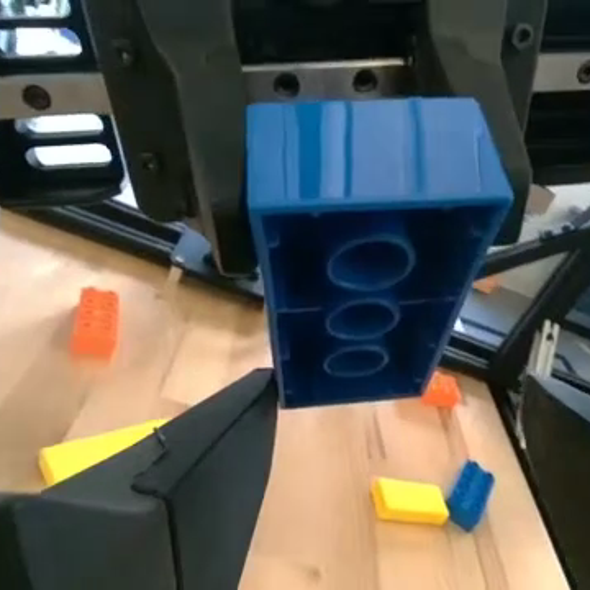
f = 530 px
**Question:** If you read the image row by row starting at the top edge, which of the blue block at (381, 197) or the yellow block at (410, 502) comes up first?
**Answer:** The blue block.

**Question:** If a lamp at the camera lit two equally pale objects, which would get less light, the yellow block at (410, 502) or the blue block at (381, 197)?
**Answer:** The yellow block.

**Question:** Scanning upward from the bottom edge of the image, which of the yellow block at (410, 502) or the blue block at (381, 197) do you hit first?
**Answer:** The yellow block.

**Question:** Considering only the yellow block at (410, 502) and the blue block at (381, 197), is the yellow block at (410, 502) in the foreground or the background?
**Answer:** The background.

